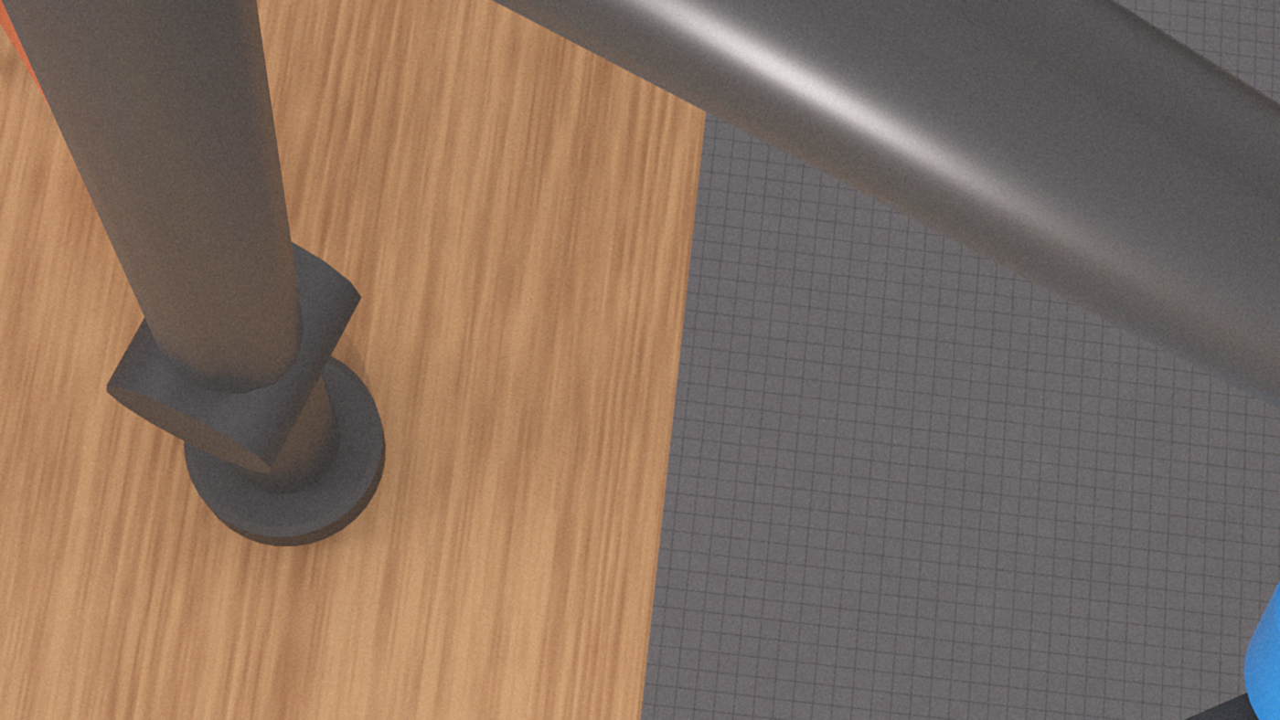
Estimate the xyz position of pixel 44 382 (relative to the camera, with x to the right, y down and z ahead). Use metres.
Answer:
(-0.293, 0.011, 0.966)

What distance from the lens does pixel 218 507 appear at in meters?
0.921

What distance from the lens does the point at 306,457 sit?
87.4 cm

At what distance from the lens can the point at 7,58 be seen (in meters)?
1.009

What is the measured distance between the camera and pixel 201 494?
92.4 centimetres

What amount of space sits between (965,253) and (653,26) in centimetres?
148.1

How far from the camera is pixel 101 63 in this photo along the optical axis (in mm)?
419

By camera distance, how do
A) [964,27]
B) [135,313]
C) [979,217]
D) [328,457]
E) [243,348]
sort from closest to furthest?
[964,27] → [979,217] → [243,348] → [328,457] → [135,313]

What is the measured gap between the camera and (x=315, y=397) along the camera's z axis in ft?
2.717

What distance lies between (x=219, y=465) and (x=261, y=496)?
0.082 feet

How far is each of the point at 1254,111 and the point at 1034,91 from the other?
0.057 metres

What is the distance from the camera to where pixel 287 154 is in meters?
1.005

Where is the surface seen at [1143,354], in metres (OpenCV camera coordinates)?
(0.452, -0.005, 1.764)

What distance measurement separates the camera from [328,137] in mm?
1009

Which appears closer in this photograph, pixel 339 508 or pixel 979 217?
pixel 979 217

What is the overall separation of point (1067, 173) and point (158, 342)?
17.00 inches

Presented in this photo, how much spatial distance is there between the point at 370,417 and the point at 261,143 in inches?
16.81

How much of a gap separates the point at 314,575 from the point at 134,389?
23.7 cm

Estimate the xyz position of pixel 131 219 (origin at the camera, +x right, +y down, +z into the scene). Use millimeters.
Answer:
(-138, -38, 533)

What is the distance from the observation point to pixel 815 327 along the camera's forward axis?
175.1 cm

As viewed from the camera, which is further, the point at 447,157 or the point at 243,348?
the point at 447,157

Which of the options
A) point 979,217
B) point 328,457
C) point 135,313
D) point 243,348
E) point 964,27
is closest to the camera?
point 964,27
